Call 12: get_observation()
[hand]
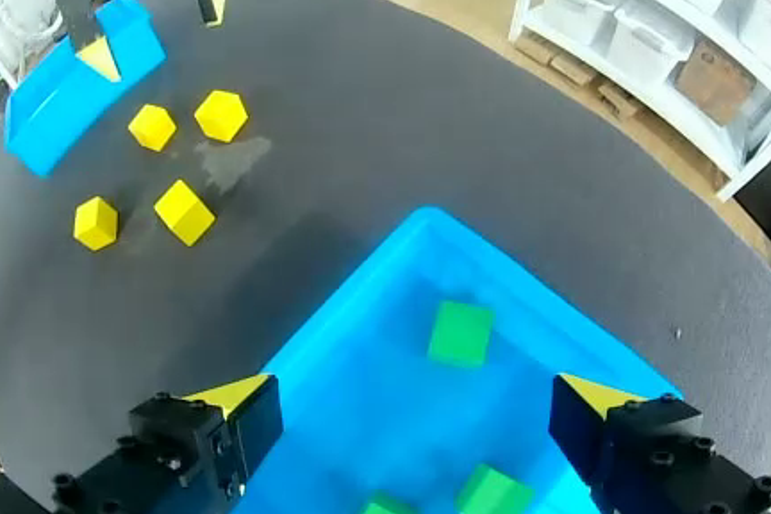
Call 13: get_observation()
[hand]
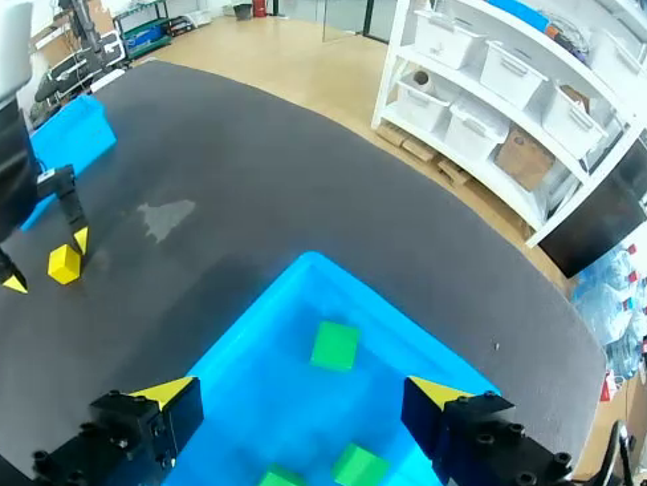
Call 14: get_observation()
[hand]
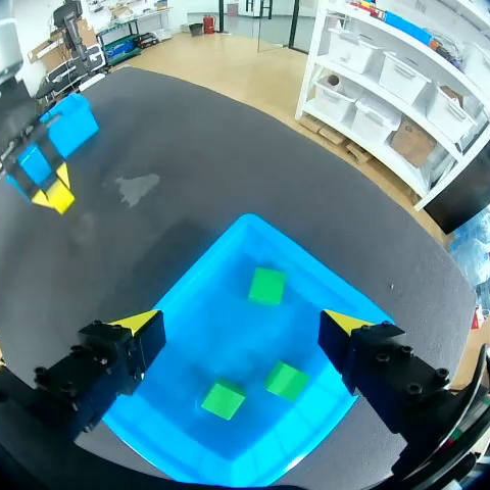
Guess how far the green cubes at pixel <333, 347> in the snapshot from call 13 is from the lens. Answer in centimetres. around 19.6 centimetres
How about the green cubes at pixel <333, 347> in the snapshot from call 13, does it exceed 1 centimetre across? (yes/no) yes
